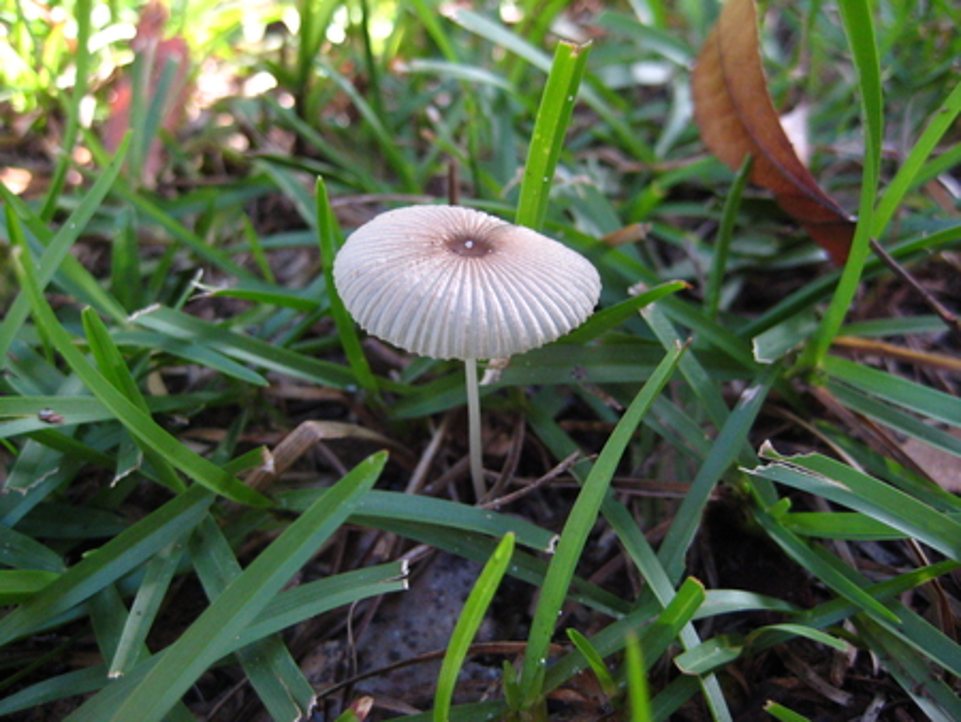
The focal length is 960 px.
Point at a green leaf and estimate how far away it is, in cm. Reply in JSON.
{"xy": [127, 406], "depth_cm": 11.8}
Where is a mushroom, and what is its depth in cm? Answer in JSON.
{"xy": [462, 289], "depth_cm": 11.4}
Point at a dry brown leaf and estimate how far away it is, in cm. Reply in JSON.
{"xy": [310, 441], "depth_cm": 13.8}
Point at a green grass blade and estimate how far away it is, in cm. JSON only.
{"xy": [581, 526], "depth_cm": 11.4}
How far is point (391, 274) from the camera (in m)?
0.116
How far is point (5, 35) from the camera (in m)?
0.180
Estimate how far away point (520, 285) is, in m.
0.116
